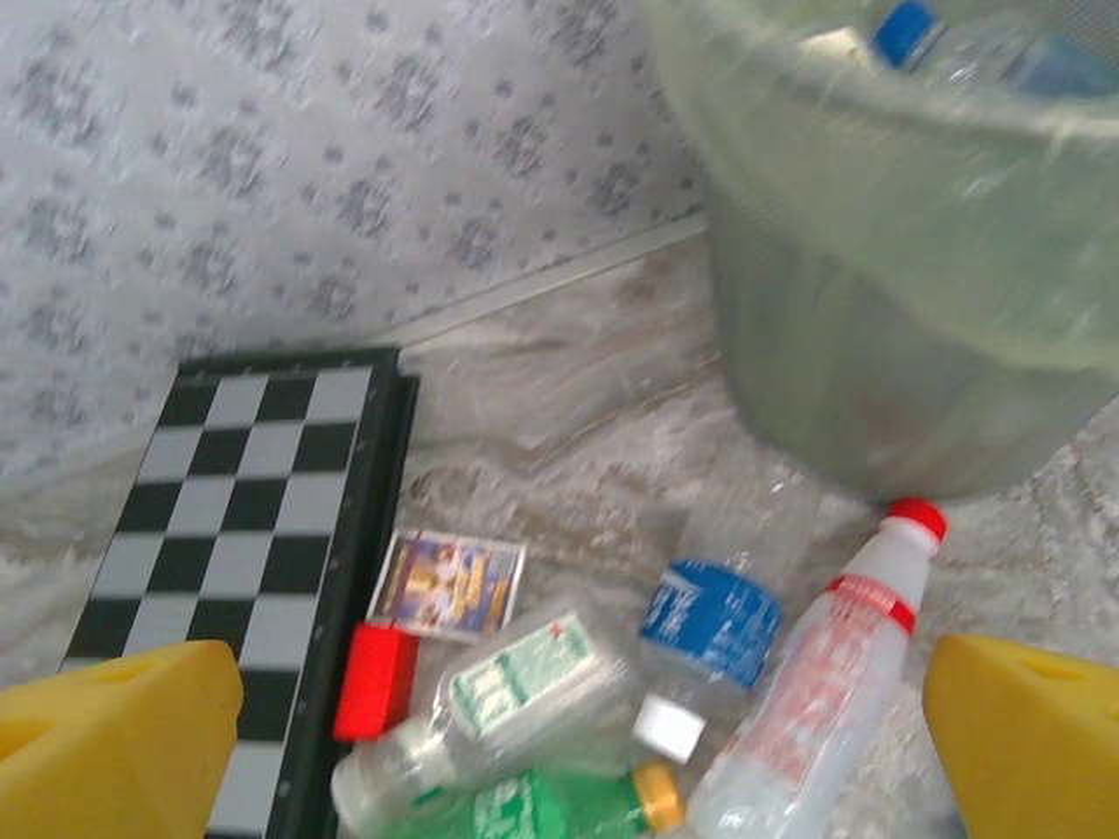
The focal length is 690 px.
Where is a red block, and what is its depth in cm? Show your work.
Pixel: (382, 654)
Endpoints: (345, 680), (410, 693)
Size in the image = √((410 − 345)² + (693 − 680)²) = 66 px
Physical size ≈ 3.7 cm
Depth = focal length × physical size ÷ size in the image = 690 × 3.7 ÷ 66 = 38.7 cm
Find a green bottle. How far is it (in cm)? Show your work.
Pixel: (542, 803)
Endpoints: (434, 813), (680, 798)
Size in the image = √((680 − 434)² + (813 − 798)²) = 246 px
Physical size ≈ 11.7 cm
Depth = focal length × physical size ÷ size in the image = 690 × 11.7 ÷ 246 = 32.8 cm
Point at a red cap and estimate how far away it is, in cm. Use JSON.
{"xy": [918, 511], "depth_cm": 36.6}
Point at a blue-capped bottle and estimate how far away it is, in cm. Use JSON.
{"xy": [1004, 48], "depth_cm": 36.4}
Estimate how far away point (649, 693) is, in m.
0.338
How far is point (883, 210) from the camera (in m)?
0.188
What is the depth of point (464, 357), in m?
0.518
